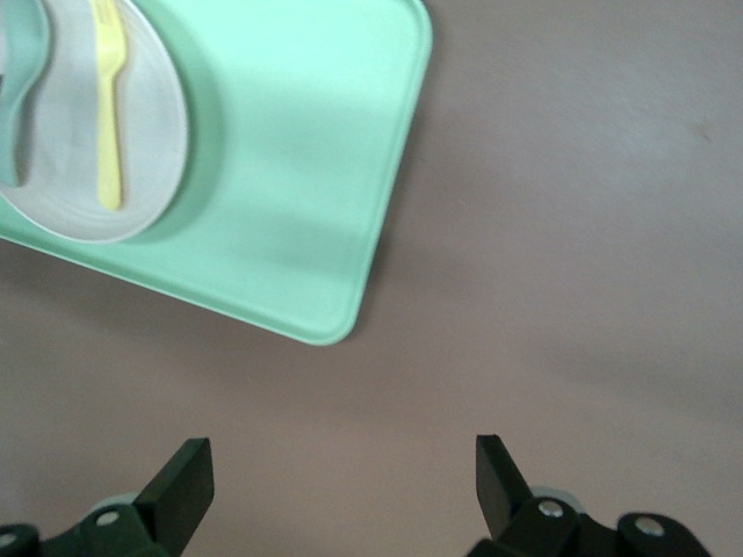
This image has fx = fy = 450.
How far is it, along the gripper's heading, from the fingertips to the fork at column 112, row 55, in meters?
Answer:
0.185 meters
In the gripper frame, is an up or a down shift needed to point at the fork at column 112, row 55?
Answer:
up
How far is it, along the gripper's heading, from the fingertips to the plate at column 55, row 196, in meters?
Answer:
0.229 meters
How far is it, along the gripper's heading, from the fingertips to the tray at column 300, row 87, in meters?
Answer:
0.171 meters
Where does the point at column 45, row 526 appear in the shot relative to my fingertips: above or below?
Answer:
below
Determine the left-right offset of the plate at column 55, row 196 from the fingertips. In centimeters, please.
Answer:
left: 25.7 centimeters
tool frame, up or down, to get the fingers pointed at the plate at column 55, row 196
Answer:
up
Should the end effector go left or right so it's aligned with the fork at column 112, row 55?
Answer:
left
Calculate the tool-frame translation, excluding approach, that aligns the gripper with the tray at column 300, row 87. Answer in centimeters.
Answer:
left: 4.0 centimeters and up: 17.6 centimeters
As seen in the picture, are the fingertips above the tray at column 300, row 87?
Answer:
no
